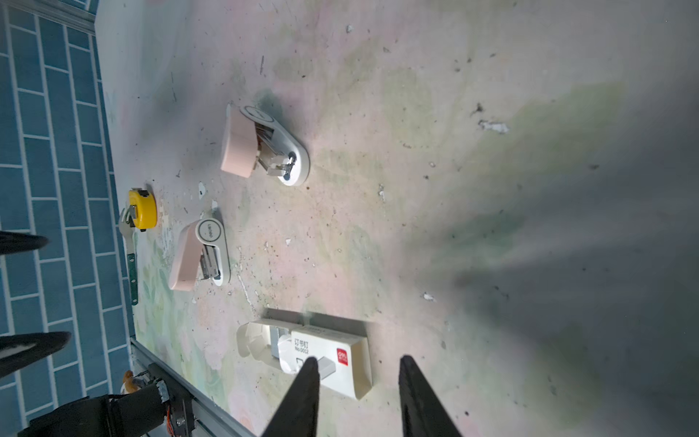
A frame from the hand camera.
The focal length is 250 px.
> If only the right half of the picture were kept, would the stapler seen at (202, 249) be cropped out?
yes
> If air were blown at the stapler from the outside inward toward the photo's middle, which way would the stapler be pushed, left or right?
right
